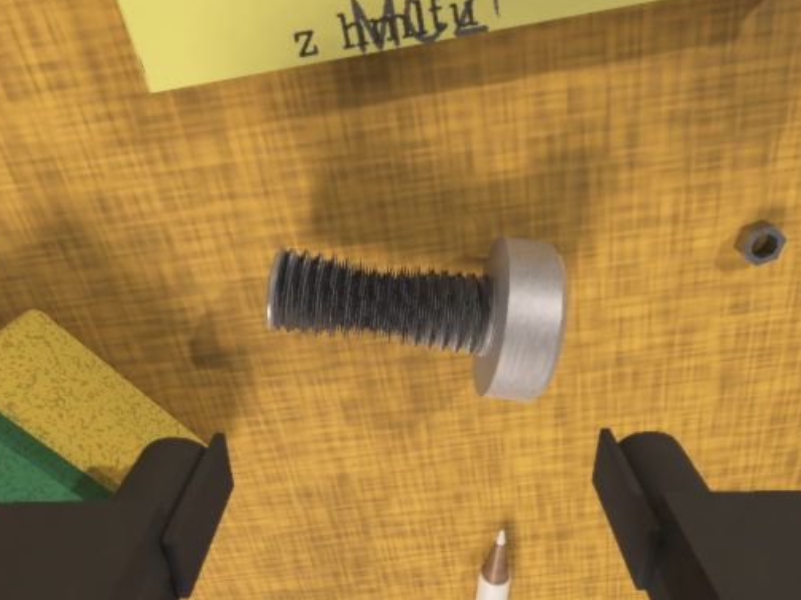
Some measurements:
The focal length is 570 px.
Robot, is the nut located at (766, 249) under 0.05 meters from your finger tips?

no

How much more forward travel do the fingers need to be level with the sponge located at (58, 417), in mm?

30 millimeters

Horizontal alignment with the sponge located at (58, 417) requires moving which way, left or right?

left

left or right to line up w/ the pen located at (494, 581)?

right

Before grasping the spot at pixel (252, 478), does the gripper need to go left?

yes

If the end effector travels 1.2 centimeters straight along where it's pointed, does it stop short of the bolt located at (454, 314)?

yes

